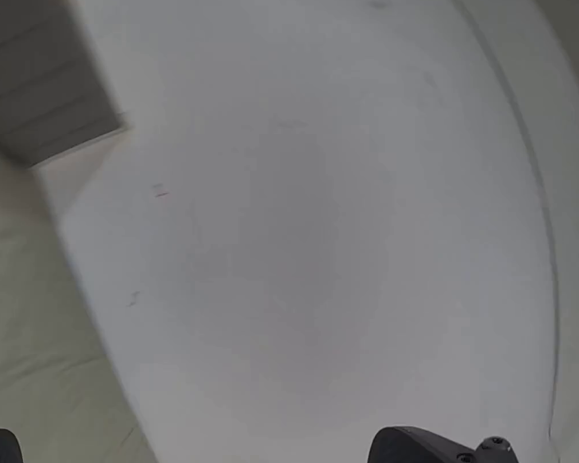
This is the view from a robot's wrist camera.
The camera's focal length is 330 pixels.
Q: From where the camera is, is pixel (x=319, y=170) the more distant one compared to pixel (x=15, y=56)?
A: Yes
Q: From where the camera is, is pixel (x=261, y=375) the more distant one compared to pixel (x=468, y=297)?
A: No
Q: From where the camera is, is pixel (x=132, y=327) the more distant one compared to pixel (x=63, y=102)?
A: Yes
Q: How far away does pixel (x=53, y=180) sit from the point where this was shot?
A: Close to 938 millimetres.
